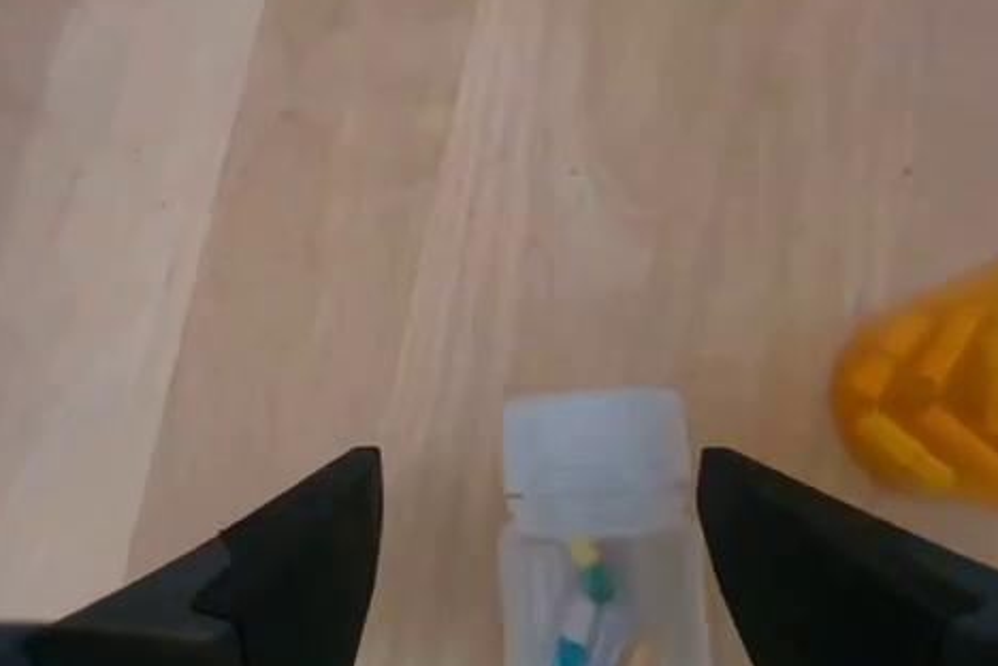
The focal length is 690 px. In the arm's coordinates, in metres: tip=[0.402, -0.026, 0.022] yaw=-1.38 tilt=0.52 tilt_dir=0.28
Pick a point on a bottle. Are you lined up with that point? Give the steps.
Bottle: at (600, 547)
Where the gripper would land: (534, 485)
Error right in the picture ≈ 0.012 m
Error up in the picture ≈ -0.011 m
Picture right, in the arm's axes = (cos(yaw), sin(yaw)) = (cos(-1.38), sin(-1.38)) = (0.190, -0.982)
Picture up, in the arm's axes = (-sin(yaw), cos(yaw)) = (0.982, 0.190)
Move = error right × picture right + error up × picture up = 0.012 × (0.190, -0.982) + (-0.011) × (0.982, 0.190) = (-0.009, -0.014) m
Goal = tip + move = (0.402, -0.026) + (-0.009, -0.014) = (0.393, -0.040) m
Distance to move = √((-0.009)² + (-0.014)²) = 0.017 m
Lined up (within 0.02 m)? 0.017 < 0.02, so yes
